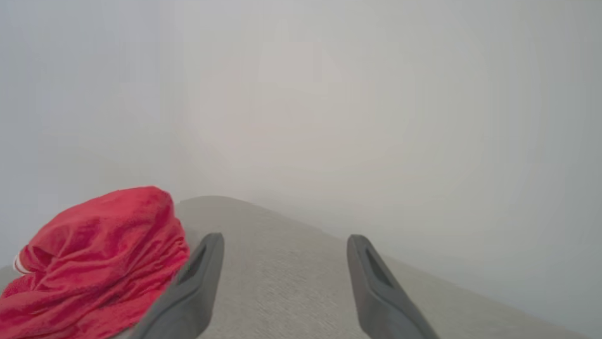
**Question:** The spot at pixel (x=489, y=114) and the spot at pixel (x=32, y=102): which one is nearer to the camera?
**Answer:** the spot at pixel (x=489, y=114)

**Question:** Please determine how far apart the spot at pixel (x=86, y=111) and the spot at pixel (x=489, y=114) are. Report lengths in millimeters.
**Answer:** 891 mm

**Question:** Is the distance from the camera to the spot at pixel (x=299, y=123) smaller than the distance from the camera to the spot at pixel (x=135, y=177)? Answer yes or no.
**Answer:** yes

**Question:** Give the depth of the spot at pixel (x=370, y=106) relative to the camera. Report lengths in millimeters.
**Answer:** 490 mm

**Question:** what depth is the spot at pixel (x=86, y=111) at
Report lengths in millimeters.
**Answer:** 788 mm

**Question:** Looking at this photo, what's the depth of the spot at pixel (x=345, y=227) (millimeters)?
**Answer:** 587 mm

